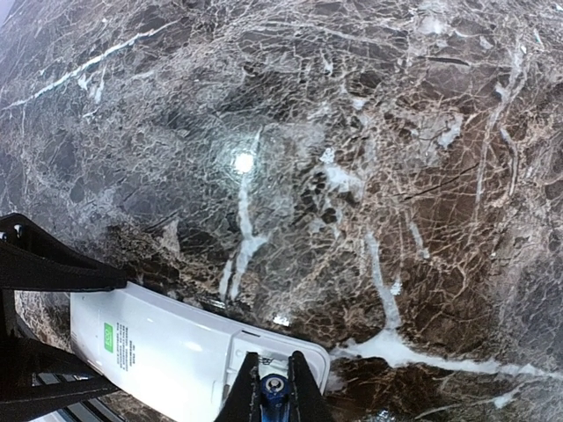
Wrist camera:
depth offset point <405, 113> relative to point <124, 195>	-4.4cm.
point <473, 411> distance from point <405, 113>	12.1cm.
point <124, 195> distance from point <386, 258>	13.0cm.
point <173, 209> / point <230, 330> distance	6.1cm.
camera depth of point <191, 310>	11.6cm.
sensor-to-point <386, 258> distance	10.2cm.
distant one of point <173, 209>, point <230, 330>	Point <173, 209>.
